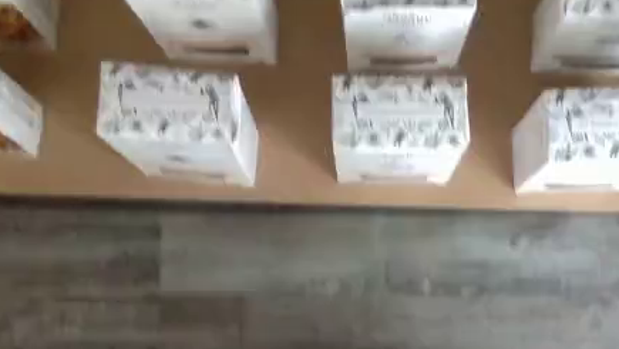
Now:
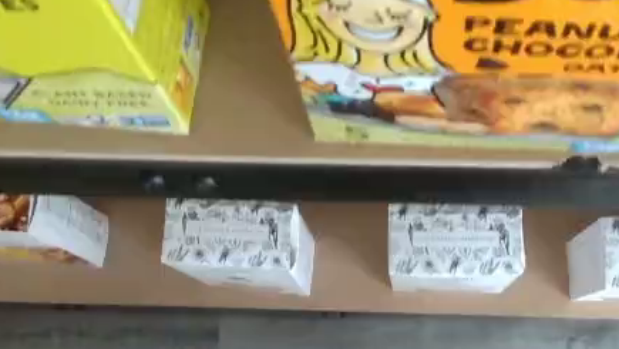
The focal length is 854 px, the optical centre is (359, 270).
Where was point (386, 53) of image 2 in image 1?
out of view
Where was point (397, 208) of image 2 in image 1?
[341, 80]
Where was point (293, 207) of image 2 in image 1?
[235, 77]
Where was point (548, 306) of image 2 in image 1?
[493, 198]
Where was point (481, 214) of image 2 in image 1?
[426, 86]
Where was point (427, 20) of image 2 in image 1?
out of view
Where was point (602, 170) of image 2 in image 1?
out of view
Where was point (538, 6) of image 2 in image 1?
out of view
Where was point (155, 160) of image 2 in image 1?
out of view
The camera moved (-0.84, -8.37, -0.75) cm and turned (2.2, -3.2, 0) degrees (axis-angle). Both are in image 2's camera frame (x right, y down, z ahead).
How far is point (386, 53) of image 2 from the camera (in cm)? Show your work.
Same point in image 1: out of view, so can't triangulate
Depth by eye ~ 22.2 cm
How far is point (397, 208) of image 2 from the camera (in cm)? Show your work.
Same point in image 1: (341, 80)
Lens distortion: small
With the camera's turn undone = (341, 80) rotated by (-2.2, 3.2, 0) degrees = (389, 114)
Shift in y = 114 - 208 = -94 px
Pixels from centre = 114 - 270 = -156 px
Depth = (focal length * move down - pixels from centre * move ahead) / shift = (854 * (-8.37) - (-156) * (-0.75)) / (-94) = (-7147.98 - 117) / (-94) = -7264.98 / (-94) = 77.3 cm
